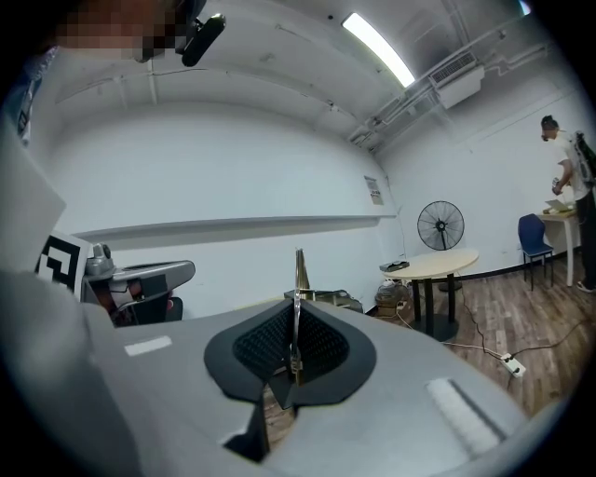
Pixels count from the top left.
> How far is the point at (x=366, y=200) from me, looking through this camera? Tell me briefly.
It's about 7.1 feet away.
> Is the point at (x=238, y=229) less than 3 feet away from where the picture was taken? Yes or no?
No.
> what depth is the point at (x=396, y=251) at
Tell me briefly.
Depth: 8.2 feet.
